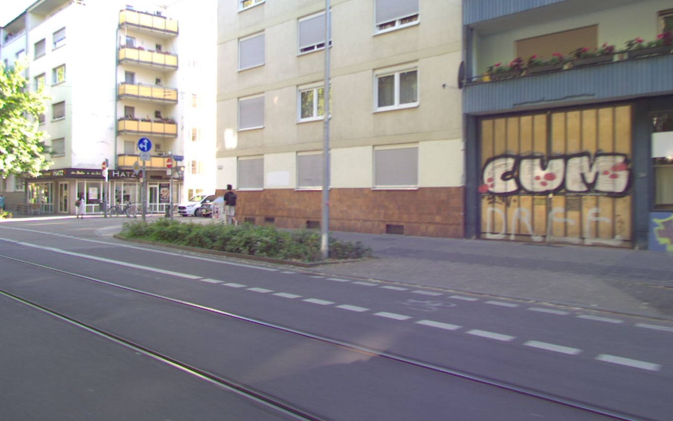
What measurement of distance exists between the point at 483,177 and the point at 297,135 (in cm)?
837

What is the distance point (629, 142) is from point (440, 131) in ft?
17.7

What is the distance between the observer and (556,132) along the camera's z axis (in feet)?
45.3

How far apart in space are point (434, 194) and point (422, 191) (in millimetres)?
472

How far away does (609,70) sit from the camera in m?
12.3

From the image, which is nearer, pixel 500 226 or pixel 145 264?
pixel 145 264

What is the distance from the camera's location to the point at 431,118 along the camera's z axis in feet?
53.2

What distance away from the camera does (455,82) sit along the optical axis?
1562 cm

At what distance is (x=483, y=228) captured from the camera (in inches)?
601

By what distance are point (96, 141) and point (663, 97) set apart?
36.6m

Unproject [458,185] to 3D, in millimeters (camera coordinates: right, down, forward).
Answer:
(3886, -791, 15639)

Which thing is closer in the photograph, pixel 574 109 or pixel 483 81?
pixel 574 109

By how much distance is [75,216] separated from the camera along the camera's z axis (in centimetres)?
3228

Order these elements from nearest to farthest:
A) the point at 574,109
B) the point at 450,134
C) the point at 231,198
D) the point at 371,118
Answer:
the point at 574,109, the point at 450,134, the point at 371,118, the point at 231,198

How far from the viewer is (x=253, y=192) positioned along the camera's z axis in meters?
22.2

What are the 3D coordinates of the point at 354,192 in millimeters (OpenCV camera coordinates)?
(684, -669, 18327)

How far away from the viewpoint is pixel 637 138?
491 inches

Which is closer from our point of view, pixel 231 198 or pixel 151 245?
pixel 151 245

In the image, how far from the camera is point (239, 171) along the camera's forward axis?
23062 mm

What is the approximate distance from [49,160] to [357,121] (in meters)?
31.2

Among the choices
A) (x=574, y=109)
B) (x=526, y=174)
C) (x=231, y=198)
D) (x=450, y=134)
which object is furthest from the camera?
(x=231, y=198)

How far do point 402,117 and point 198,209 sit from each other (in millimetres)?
22438

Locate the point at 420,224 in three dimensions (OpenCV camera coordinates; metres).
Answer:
(2.83, 0.47, 16.57)
